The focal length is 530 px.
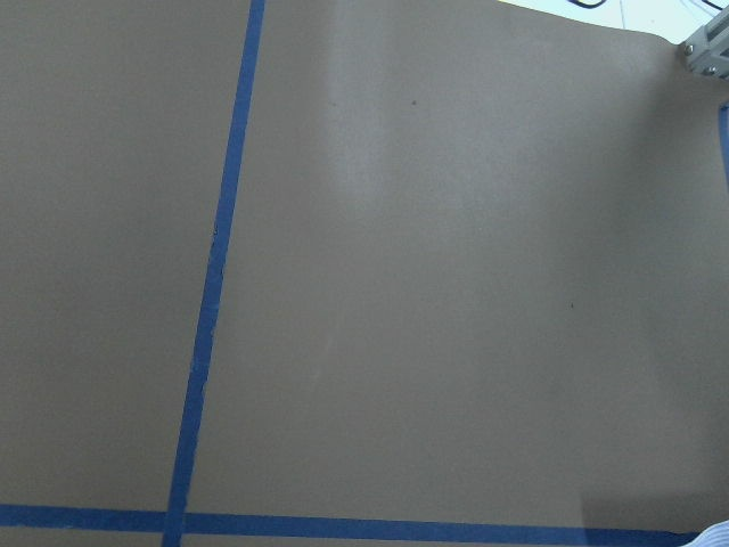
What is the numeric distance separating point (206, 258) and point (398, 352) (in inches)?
5.08

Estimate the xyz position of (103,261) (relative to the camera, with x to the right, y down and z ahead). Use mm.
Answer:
(-150, -9, 303)

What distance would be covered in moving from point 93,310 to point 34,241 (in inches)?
2.08

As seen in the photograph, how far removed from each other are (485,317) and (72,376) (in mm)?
245

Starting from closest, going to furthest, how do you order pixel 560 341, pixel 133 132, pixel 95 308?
pixel 95 308 → pixel 133 132 → pixel 560 341

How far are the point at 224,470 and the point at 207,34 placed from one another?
0.28 m

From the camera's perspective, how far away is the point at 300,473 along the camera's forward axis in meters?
0.29

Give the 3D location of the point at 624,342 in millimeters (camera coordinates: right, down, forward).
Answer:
(179, 45, 365)

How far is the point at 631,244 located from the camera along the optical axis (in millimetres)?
392

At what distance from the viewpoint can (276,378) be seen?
30.5 cm

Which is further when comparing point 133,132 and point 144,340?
point 133,132

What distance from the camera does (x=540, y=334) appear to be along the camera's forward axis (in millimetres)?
353

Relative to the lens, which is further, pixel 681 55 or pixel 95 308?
pixel 681 55

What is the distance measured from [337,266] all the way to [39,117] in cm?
20.1

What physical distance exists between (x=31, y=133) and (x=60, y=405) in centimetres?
16.3

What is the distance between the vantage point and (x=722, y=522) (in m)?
0.34

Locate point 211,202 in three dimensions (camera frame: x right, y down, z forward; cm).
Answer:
(-9.5, -4.6, 32.8)

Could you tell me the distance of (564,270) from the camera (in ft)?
1.22

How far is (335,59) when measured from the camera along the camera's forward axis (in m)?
0.38

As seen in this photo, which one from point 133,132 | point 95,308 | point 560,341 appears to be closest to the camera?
point 95,308

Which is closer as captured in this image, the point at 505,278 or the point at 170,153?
the point at 170,153

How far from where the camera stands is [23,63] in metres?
0.33

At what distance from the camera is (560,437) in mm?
333
